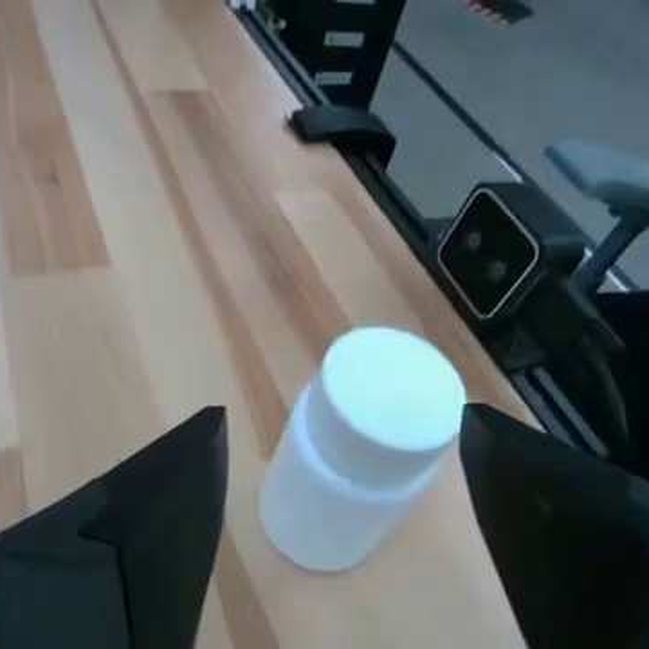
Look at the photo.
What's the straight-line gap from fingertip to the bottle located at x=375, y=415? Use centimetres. 2.1 cm
